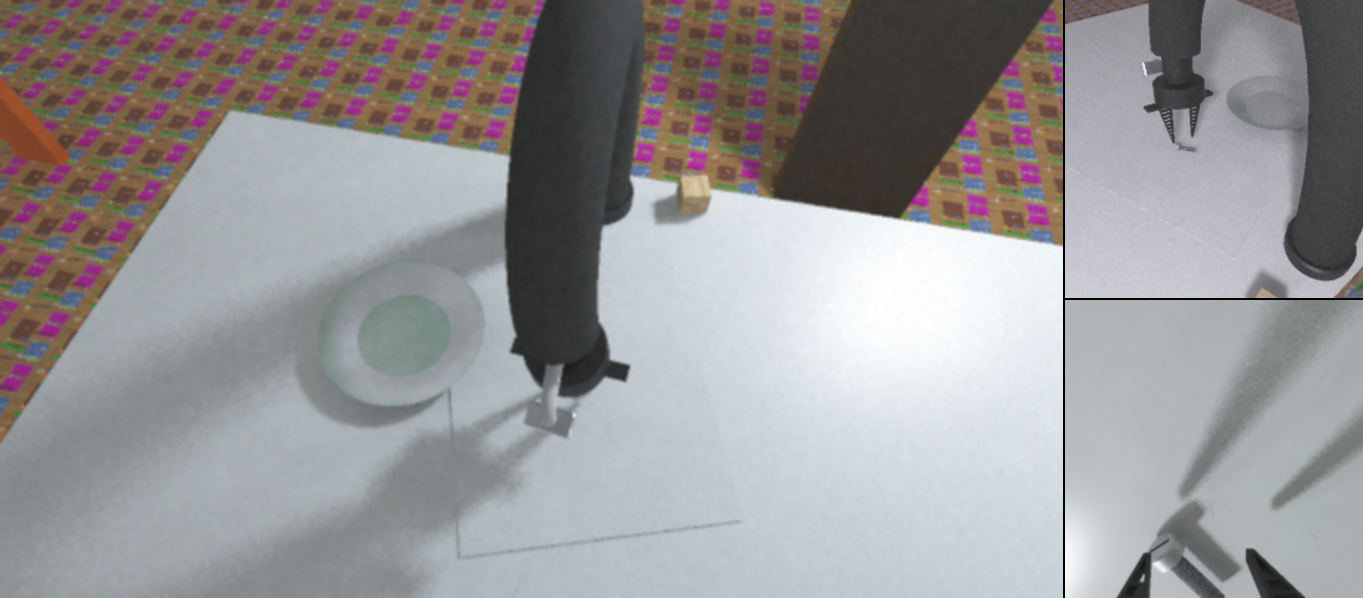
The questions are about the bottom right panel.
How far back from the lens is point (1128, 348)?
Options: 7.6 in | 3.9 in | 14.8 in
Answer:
3.9 in
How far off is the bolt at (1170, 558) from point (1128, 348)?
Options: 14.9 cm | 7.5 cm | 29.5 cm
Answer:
7.5 cm
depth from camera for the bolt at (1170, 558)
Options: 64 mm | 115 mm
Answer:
115 mm
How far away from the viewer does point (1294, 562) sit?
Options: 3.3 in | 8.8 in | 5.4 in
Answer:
5.4 in
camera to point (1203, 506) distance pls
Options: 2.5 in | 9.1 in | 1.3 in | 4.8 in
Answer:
4.8 in
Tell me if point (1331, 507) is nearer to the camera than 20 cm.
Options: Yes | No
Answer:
Yes
